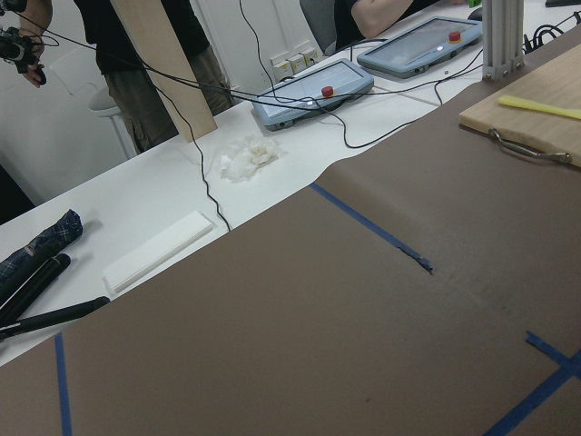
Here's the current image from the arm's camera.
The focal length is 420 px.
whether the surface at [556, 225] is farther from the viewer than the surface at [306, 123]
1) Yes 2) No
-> 2) No
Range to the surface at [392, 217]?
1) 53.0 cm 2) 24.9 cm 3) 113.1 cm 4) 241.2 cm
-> 1) 53.0 cm
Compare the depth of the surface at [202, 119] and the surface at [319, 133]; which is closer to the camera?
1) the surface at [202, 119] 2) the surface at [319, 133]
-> 2) the surface at [319, 133]
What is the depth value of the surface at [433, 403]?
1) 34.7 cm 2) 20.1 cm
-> 1) 34.7 cm
